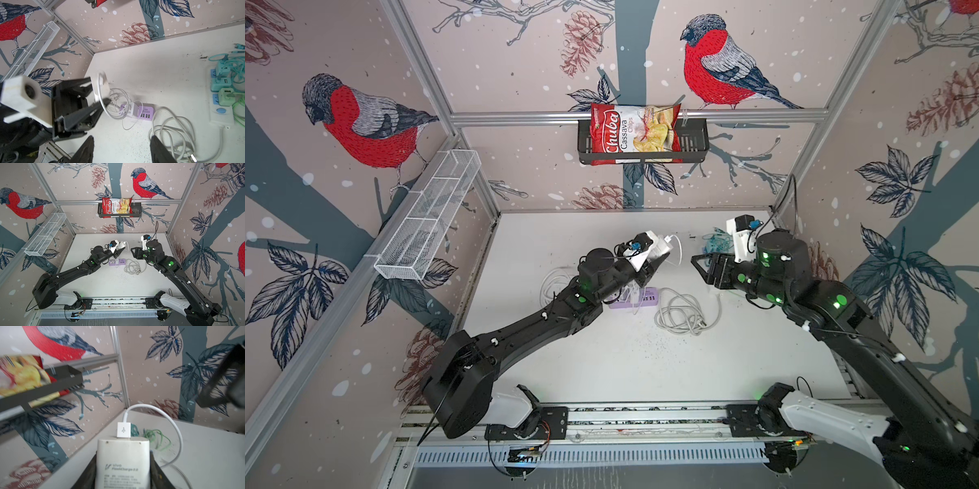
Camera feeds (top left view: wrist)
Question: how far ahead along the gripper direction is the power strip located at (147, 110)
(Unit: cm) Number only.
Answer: 25.5

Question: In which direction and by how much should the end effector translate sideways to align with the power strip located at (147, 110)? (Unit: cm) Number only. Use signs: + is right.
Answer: 10.7

